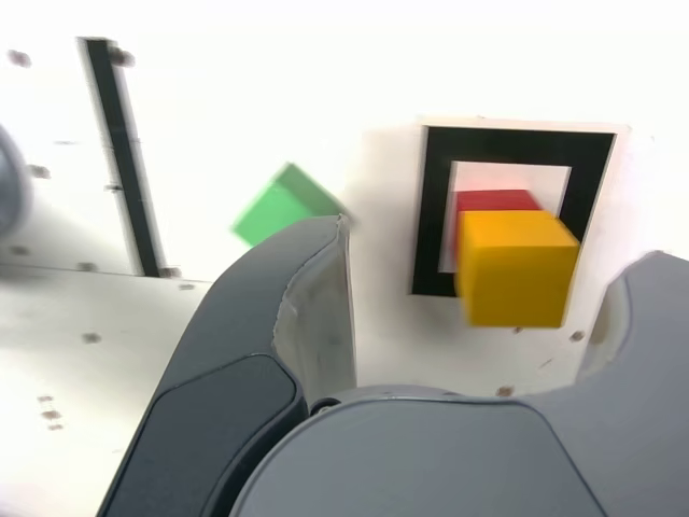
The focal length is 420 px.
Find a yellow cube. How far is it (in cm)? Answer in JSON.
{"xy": [515, 253], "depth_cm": 17.5}
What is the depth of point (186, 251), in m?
0.282
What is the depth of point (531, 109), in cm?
21.5
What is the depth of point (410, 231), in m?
0.254
